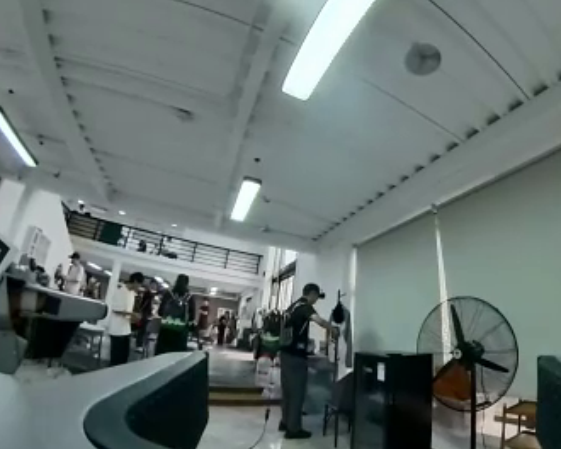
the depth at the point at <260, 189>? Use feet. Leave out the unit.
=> 11.3
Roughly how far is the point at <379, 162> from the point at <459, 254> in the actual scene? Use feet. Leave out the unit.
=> 4.1
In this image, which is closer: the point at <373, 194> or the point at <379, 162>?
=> point at <379, 162>
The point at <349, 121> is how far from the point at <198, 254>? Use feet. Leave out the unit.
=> 13.1
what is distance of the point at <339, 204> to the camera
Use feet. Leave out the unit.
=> 11.5
